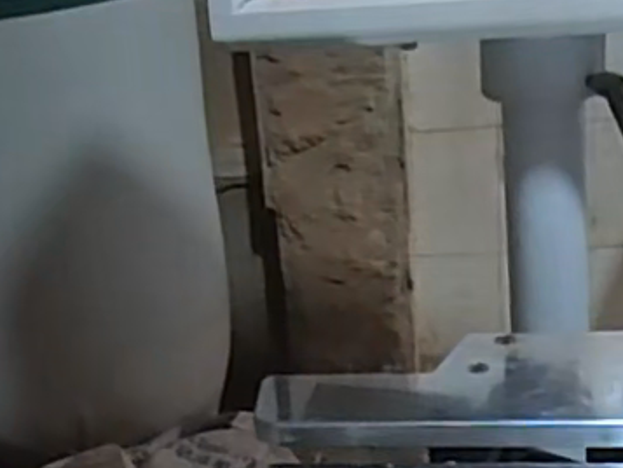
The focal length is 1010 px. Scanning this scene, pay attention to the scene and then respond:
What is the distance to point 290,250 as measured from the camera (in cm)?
212.5

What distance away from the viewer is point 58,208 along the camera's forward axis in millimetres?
1720

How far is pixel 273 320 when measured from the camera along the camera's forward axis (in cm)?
249.9

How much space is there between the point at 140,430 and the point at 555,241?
128.9 cm

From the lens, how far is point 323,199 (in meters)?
2.076

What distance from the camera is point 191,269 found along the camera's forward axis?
1935mm

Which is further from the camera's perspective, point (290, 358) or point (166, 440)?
point (290, 358)

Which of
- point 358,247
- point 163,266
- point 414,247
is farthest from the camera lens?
point 414,247

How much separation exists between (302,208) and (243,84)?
1.012ft

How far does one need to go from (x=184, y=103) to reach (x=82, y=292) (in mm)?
392

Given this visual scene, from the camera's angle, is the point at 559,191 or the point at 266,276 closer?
the point at 559,191

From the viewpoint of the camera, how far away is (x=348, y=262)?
213.3cm

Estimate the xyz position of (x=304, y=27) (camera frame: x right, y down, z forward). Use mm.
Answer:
(-5, -143, 695)

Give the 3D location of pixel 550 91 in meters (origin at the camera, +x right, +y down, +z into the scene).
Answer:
(0.170, -0.101, 0.723)

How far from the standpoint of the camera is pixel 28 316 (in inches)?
68.03

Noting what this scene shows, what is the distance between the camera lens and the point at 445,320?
240.4cm

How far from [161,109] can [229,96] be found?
425 millimetres

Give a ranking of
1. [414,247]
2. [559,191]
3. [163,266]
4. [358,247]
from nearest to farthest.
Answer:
1. [559,191]
2. [163,266]
3. [358,247]
4. [414,247]

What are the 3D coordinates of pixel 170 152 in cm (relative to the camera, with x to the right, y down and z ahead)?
(-26.2, -15.0, 185.3)

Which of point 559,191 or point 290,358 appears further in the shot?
point 290,358

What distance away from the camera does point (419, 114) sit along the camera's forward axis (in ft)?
7.231

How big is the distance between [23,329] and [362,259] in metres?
0.733

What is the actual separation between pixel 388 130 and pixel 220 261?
430 mm
